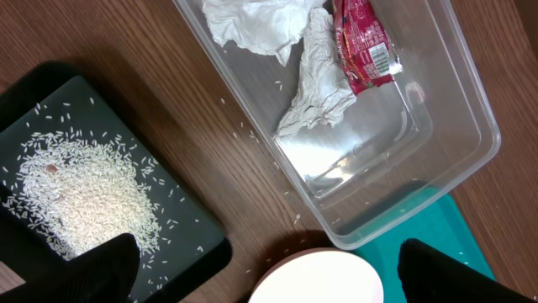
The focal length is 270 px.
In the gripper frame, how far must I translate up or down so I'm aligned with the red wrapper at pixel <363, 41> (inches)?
It's 2.0 inches up.
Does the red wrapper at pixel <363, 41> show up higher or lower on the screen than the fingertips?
In the shot, the red wrapper at pixel <363, 41> appears higher than the fingertips.
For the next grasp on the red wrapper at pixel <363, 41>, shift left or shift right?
Right, that's it.
